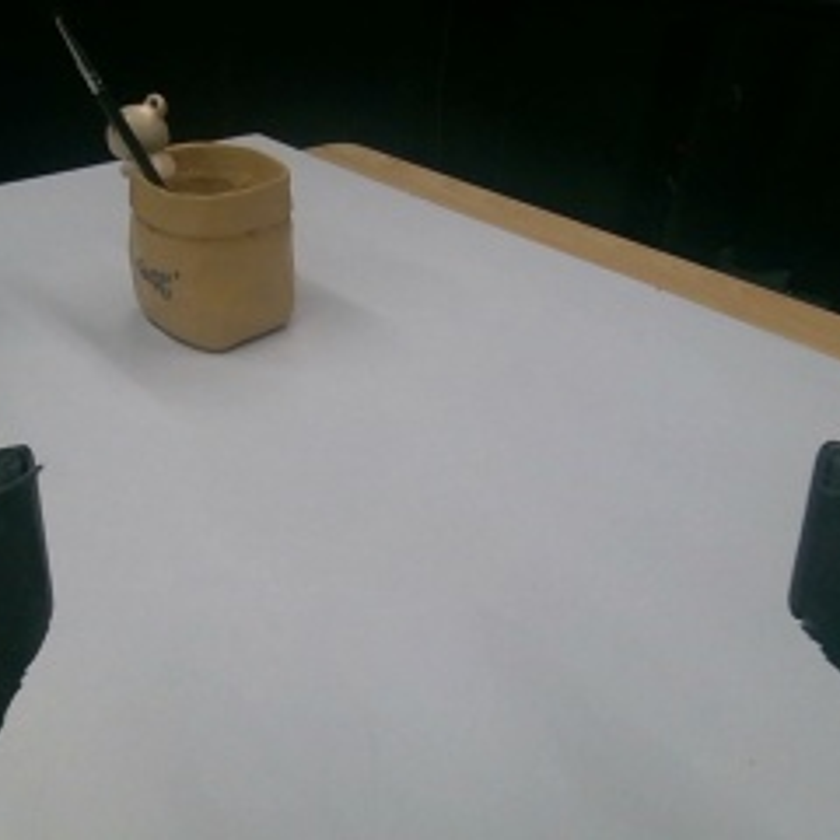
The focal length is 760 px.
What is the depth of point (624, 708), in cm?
21.1
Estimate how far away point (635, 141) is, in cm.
146.6
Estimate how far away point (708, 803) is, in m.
0.189
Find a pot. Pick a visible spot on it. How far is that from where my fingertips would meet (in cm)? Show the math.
Where the fingertips would meet: pixel (408, 464), depth ≈ 11.2 cm
Pot: pixel (211, 246), depth ≈ 33.5 cm
Ahead = object depth - fingertip depth = 33.5 - 11.2 = 22.3 cm
Right of the fingertips ≈ -6.9 cm
Down from the fingertips ≈ -8.3 cm
Total distance = √(ahead² + right² + down²) = √(22.3² + (-6.9)² + (-8.3)²) = 24.8 cm
